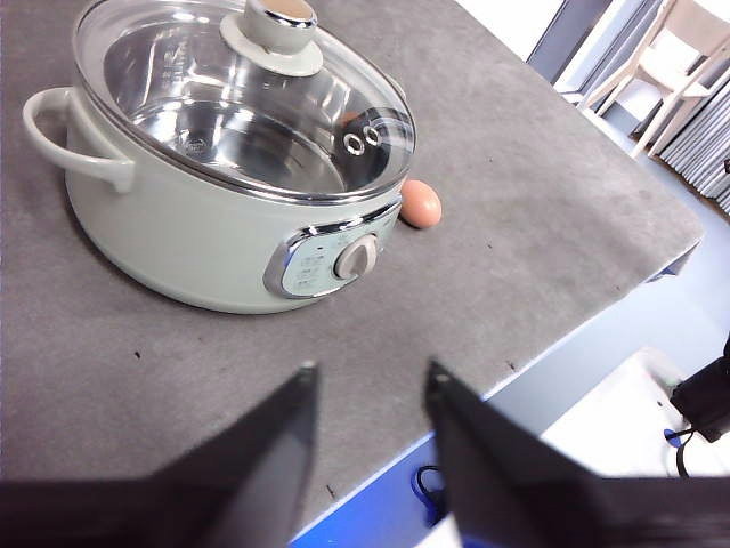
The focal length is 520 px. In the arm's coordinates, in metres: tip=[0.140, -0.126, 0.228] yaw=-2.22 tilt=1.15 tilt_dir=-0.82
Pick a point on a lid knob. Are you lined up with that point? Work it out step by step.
Lid knob: pixel (270, 23)
Where the gripper would land, going straight down: below the picture
Error right in the picture ≈ -0.055 m
Error up in the picture ≈ 0.263 m
Picture right, in the arm's axes = (cos(yaw), sin(yaw)) = (cos(-2.22), sin(-2.22)) = (-0.605, -0.797)
Picture up, in the arm's axes = (-sin(yaw), cos(yaw)) = (0.797, -0.605)
Move = error right × picture right + error up × picture up = -0.055 × (-0.605, -0.797) + 0.263 × (0.797, -0.605) = (0.243, -0.115) m
New position = tip + move = (0.140, -0.126) + (0.243, -0.115) = (0.383, -0.241) m
Length of the move = √(0.243² + (-0.115)²) = 0.269 m
Lined up (within 0.02 m)? 0.269 ≥ 0.02, so no
